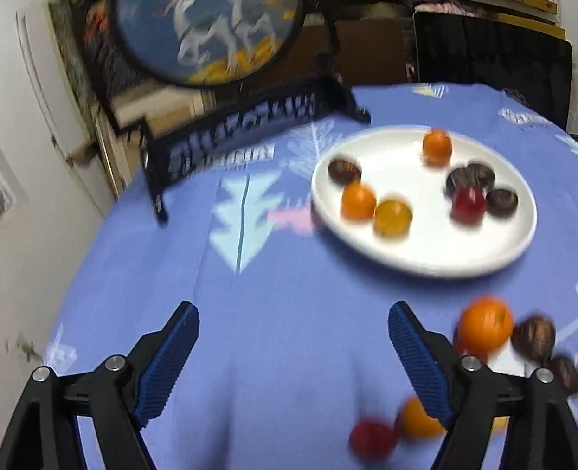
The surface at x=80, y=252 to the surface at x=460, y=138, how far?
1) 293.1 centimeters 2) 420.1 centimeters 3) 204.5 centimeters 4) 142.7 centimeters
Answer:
4
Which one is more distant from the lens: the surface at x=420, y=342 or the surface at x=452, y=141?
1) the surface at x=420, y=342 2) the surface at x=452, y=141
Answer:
2
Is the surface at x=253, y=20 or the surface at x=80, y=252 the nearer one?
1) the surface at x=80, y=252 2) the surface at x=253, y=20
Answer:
2
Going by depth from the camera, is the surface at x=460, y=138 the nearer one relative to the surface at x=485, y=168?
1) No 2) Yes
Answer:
1
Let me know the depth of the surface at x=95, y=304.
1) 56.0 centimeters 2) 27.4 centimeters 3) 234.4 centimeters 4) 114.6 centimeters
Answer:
2
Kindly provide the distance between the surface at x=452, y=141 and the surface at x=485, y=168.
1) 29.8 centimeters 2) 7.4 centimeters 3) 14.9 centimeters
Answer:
2
